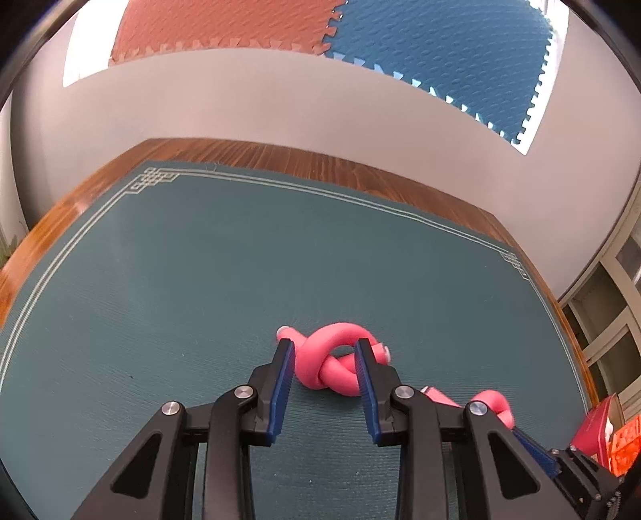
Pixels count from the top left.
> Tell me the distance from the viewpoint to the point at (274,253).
Approx. 210 mm
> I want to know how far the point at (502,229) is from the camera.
Approx. 500 mm
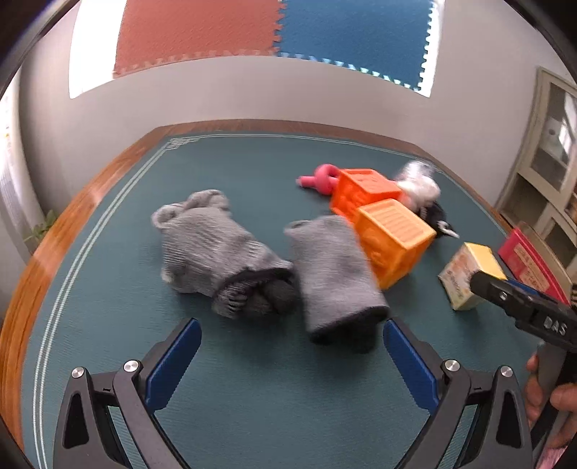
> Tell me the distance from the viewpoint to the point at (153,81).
Approx. 453 mm
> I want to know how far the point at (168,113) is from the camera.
Approx. 545 mm
